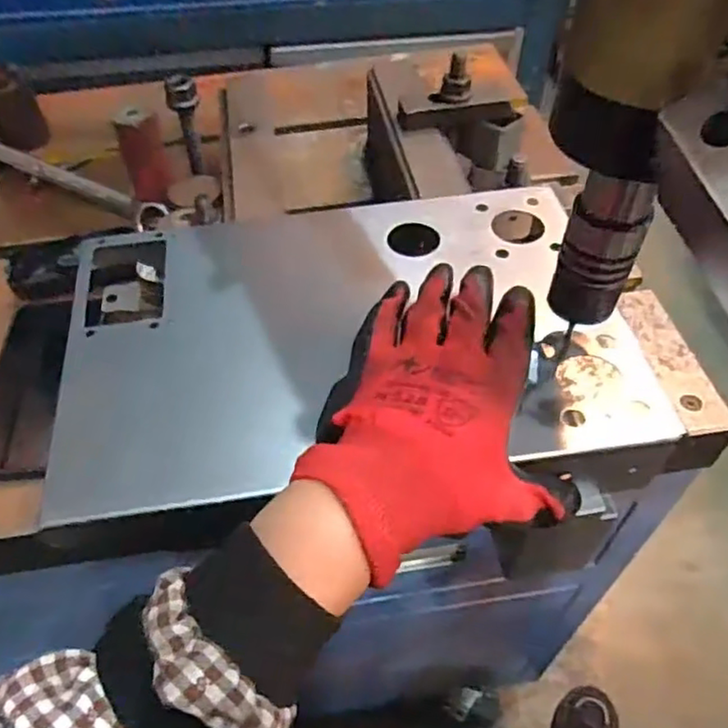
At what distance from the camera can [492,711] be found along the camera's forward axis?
38.61 inches

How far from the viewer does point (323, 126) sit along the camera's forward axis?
731 millimetres

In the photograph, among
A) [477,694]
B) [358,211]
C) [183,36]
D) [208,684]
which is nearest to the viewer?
[208,684]

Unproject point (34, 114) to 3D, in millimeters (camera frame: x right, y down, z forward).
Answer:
(-371, -280, 726)

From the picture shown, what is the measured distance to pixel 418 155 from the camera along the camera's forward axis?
548 mm

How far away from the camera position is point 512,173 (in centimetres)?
45.4

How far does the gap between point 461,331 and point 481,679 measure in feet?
2.466

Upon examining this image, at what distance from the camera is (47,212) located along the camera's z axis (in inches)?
26.07

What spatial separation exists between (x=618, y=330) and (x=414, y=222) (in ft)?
0.463

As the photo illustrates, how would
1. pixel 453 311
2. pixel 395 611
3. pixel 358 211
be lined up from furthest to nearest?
pixel 395 611 > pixel 358 211 > pixel 453 311

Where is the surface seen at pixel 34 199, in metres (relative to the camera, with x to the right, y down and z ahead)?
(-0.344, -0.171, 0.668)

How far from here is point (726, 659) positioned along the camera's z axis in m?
1.058

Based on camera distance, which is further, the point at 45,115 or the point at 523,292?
the point at 45,115

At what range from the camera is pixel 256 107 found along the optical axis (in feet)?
2.028

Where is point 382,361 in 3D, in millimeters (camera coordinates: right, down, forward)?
(8, -1, 300)

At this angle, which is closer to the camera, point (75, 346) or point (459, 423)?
point (459, 423)

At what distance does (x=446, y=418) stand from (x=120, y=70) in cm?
105.5

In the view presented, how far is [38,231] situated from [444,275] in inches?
19.13

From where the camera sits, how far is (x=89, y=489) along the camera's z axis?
0.306 m

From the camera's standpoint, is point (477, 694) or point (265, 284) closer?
point (265, 284)

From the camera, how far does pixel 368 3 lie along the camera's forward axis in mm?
1161

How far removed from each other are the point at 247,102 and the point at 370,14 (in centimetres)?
67.7

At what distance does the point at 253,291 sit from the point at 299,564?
0.627ft
